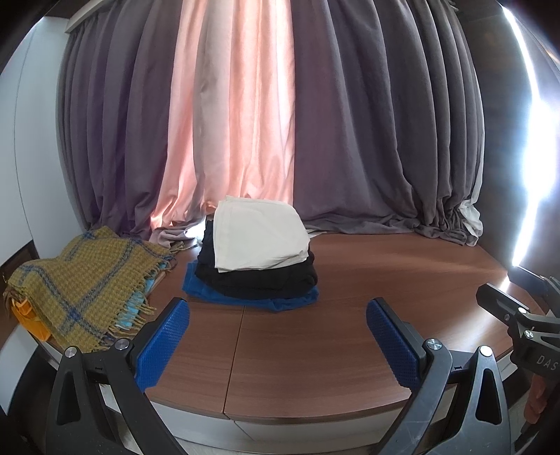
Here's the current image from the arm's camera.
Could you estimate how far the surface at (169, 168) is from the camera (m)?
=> Roughly 0.613 meters.
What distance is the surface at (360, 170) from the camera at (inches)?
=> Depth: 25.4 inches.
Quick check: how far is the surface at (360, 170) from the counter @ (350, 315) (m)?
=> Best guess: 0.453 meters.
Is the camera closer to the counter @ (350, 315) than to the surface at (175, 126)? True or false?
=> true
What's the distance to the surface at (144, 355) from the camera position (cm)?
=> Looks like 6.0 centimeters.
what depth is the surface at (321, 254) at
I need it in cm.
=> It's about 67.8 centimeters away.
